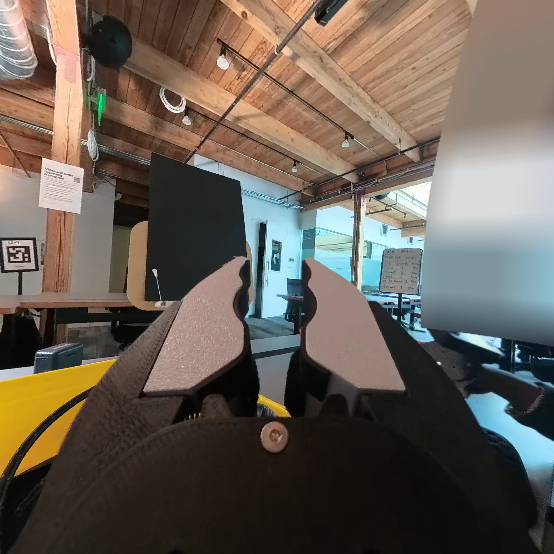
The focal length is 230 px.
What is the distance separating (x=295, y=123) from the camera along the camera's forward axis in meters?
3.71

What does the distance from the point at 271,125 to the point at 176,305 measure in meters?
4.22

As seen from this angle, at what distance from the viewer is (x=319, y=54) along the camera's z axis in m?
2.47

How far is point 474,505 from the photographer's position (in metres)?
0.04

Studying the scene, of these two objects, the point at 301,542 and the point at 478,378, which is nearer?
the point at 301,542

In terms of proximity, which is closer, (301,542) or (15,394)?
(301,542)

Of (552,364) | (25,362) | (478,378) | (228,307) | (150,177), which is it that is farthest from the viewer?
(25,362)

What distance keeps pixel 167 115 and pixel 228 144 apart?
1.10 metres

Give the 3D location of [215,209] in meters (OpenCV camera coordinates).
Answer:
(-0.196, -0.214, 0.740)

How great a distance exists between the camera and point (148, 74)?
2.59 m

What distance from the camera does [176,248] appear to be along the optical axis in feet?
2.08

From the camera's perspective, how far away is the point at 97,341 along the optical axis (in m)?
3.03

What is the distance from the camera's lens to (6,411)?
10.31 inches

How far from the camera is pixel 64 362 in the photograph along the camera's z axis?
49.6 centimetres

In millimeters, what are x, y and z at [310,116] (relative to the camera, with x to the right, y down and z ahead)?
(503, -2443, 3537)

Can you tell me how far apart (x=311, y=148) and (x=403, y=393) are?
15.501 ft

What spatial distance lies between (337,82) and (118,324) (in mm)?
3403
